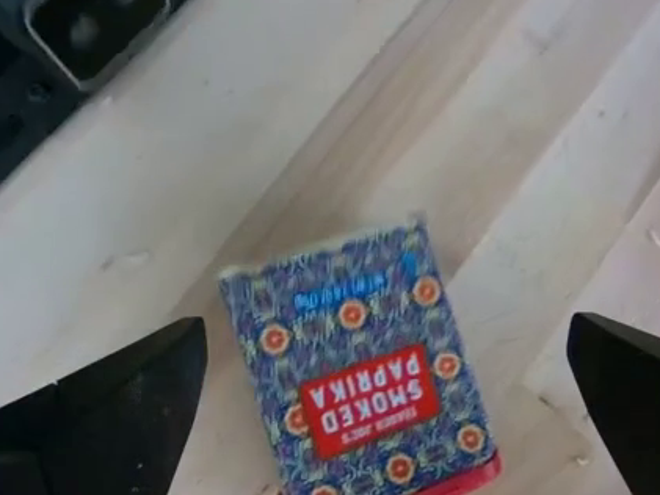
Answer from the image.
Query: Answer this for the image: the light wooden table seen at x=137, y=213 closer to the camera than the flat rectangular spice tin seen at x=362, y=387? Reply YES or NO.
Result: NO
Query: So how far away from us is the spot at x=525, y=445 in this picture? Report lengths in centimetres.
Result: That's 19.2 centimetres.
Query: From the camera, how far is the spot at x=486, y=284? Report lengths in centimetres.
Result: I'd say 19.7 centimetres.
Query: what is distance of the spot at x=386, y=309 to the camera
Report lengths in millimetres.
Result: It's about 149 millimetres away.
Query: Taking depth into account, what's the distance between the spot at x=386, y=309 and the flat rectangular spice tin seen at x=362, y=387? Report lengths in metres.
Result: 0.024 metres or so.
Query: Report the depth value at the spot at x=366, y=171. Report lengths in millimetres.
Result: 196 millimetres from the camera.
